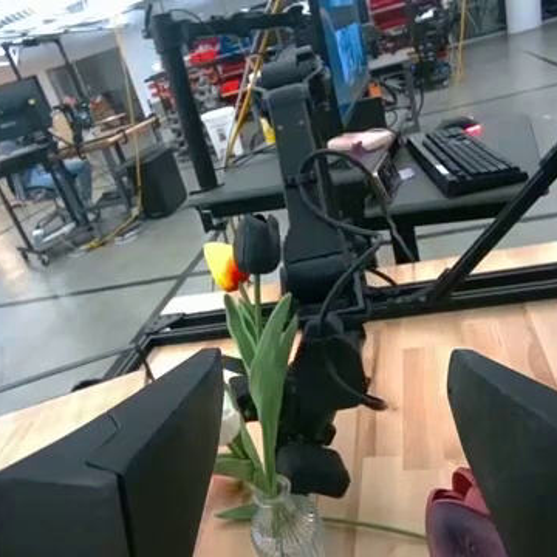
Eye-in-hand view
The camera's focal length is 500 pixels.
Query: Left or right of the claw is the bloom located at (231, 277)?
1. right
2. left
Result: 2
Query: Left or right of the claw is the vase located at (285, 526)?
1. left
2. right
Result: 1
Query: Would moving the gripper 20 inches in its pointing direction leave it still before the bloom located at (231, 277)?
1. Yes
2. No
Result: 2
Query: how far till the fingertips are even with the vase located at (285, 526)
1. 16 inches
2. 9 inches
Result: 2
Query: by how far is the vase located at (285, 526) above or below the gripper axis in the wrist cam image
1. 11 inches down
2. 11 inches up
Result: 1
